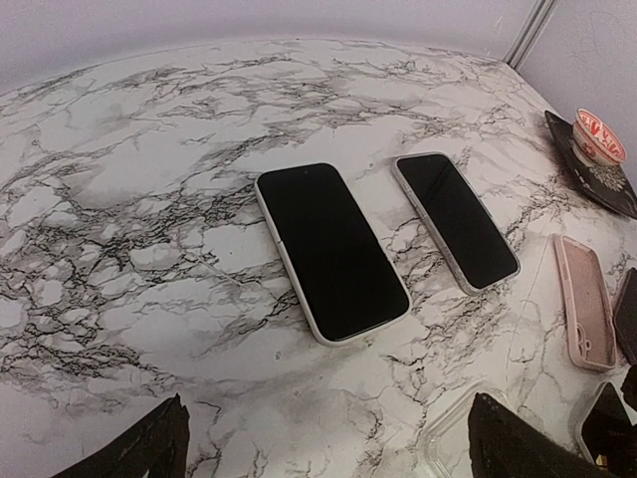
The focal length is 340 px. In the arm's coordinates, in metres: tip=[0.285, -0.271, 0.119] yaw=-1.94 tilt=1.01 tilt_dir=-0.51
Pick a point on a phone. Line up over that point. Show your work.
Phone: at (350, 289)
Where the gripper would land: (290, 427)
Error right in the picture ~ 0.038 m
Error up in the picture ~ 0.093 m
Picture right, in the arm's axes = (cos(yaw), sin(yaw)) = (cos(-1.94), sin(-1.94)) = (-0.361, -0.933)
Picture up, in the arm's axes = (-sin(yaw), cos(yaw)) = (0.933, -0.361)
Move = error right * picture right + error up * picture up = 0.038 * (-0.361, -0.933) + 0.093 * (0.933, -0.361) = (0.073, -0.069) m
New position = tip + move = (0.285, -0.271) + (0.073, -0.069) = (0.358, -0.340) m
Distance to move = sqrt(0.073**2 + (-0.069)**2) = 0.100 m
Lined up already (within 0.02 m)? 0.100 >= 0.02, so no
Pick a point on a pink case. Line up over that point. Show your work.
Pink case: at (589, 313)
Where the gripper would land: (290, 427)
Error right in the picture ~ 0.306 m
Error up in the picture ~ 0.079 m
Picture right, in the arm's axes = (cos(yaw), sin(yaw)) = (cos(-1.94), sin(-1.94)) = (-0.361, -0.933)
Picture up, in the arm's axes = (-sin(yaw), cos(yaw)) = (0.933, -0.361)
Move = error right * picture right + error up * picture up = 0.306 * (-0.361, -0.933) + 0.079 * (0.933, -0.361) = (-0.037, -0.314) m
New position = tip + move = (0.285, -0.271) + (-0.037, -0.314) = (0.248, -0.585) m
Distance to move = sqrt((-0.037)**2 + (-0.314)**2) = 0.316 m
Lined up already (within 0.02 m)? 0.316 >= 0.02, so no
